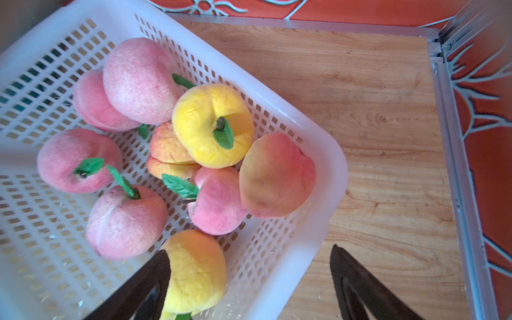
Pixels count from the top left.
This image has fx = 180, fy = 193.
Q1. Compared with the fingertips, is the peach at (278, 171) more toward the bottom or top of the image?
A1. Top

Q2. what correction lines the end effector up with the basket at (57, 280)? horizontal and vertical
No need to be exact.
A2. 7 inches to the left / 3 inches down

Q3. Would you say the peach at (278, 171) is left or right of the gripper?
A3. Right

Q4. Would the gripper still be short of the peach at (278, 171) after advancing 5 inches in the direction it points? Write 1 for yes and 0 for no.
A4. 0

